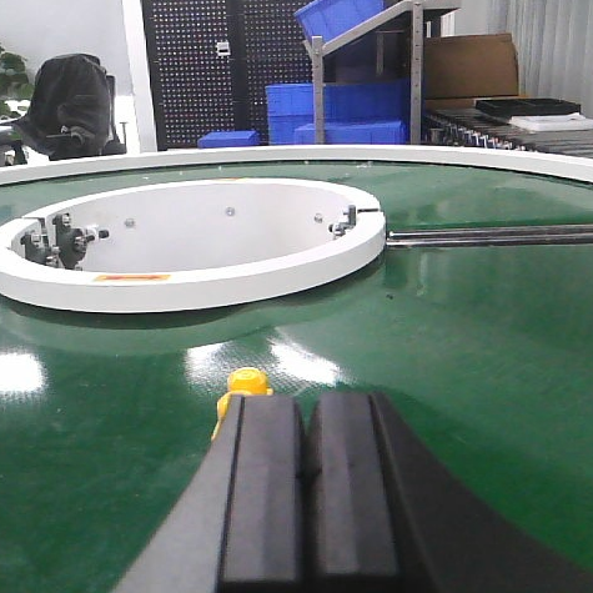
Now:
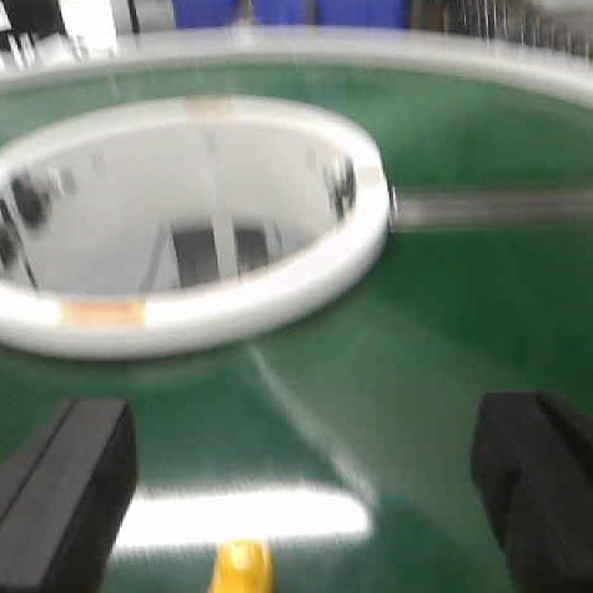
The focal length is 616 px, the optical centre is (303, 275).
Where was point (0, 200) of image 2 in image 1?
[43, 228]
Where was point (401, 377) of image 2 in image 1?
[395, 327]
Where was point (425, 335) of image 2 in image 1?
[417, 303]
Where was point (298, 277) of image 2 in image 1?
[305, 258]
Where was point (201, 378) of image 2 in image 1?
[216, 328]
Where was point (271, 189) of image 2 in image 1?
[282, 247]
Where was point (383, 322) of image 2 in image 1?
[380, 297]
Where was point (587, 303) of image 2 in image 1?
[564, 285]
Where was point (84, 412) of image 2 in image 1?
on the gripper
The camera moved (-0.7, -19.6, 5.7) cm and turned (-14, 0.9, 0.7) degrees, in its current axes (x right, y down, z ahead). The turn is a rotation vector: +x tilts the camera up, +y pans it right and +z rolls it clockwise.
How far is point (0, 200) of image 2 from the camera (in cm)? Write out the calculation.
In image 1: (43, 228)
Lens distortion: small
Corrected for the turn = (43, 228) rotated by (14, -0.9, -0.7) degrees = (17, 73)
Parallax in y = 73 - 200 = -127 px
Pixels from centre = 73 - 275 = -202 px
Depth = (focal length × move down - pixels from centre × move ahead) / parallax = (616 × (-19.6) - (-202) × 5.7) / (-127) = (-12073.6 - (-1151.4)) / (-127) = -10922.2 / (-127) = 86.0 cm
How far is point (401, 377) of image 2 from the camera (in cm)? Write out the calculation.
In image 1: (395, 327)
Lens distortion: small
Corrected for the turn = (395, 327) rotated by (14, -0.9, -0.7) degrees = (386, 174)
Parallax in y = 174 - 377 = -203 px
Pixels from centre = 174 - 275 = -101 px
Depth = (focal length × move down - pixels from centre × move ahead) / parallax = (616 × (-19.6) - (-101) × 5.7) / (-203) = (-12073.6 - (-575.7)) / (-203) = -11497.9 / (-203) = 56.6 cm
